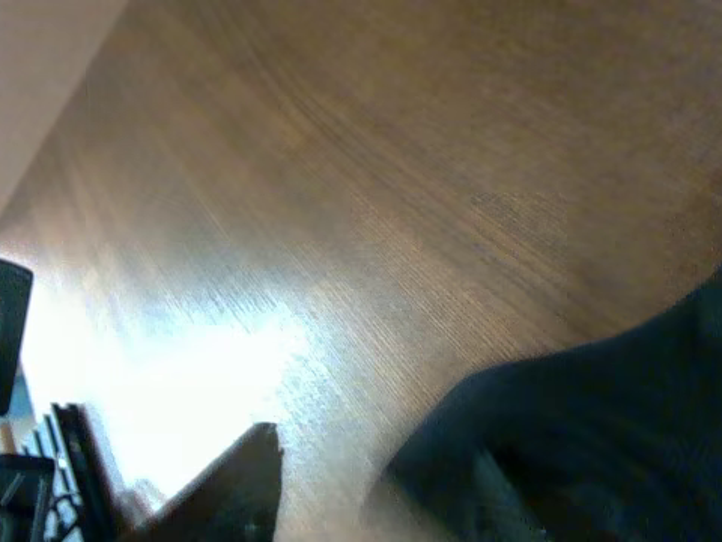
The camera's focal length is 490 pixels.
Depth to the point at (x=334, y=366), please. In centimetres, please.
Approx. 29.7 centimetres
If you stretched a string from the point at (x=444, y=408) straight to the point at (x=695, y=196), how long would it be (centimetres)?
Approx. 15.4 centimetres
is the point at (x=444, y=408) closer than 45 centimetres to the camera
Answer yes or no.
Yes
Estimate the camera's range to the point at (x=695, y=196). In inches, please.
Approx. 8.4 inches
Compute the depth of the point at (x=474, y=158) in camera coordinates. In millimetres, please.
Approx. 280 millimetres
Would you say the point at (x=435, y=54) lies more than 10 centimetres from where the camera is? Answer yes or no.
Yes
